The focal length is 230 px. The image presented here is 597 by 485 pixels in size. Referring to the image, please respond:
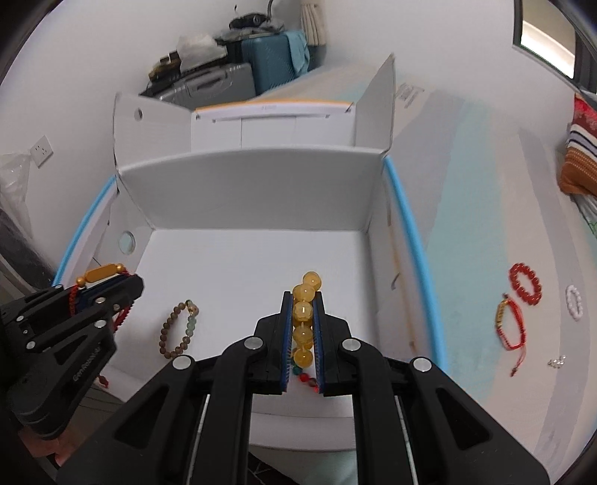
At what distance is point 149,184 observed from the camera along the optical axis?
240 mm

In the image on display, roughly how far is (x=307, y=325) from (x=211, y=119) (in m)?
0.460

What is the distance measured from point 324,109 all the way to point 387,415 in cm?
46.0

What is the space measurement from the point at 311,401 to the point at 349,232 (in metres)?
0.206

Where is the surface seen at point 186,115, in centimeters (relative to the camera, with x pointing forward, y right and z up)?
(37.5, -24.6, 26.4)

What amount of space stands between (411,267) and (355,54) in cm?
126.6

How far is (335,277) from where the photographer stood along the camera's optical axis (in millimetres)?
257

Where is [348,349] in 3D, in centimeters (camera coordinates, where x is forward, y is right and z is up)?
(7.2, 1.5, -3.6)

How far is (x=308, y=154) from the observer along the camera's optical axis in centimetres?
21.3

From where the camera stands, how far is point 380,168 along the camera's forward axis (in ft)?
0.703

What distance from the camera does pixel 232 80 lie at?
69.0 cm

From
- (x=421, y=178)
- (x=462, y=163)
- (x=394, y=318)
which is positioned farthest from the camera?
(x=462, y=163)

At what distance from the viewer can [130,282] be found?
0.133m

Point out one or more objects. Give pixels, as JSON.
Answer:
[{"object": "white bead bracelet", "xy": [575, 302]}, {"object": "red bead bracelet", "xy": [526, 284]}, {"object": "brown bead bracelet", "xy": [179, 330]}, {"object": "red cord bracelet", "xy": [509, 328]}, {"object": "yellow bead bracelet", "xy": [304, 311]}]

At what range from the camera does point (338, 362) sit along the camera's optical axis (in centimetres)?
7.0

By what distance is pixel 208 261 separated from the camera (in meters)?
0.274

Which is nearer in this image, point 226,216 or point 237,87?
point 226,216

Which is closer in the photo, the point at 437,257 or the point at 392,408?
the point at 392,408
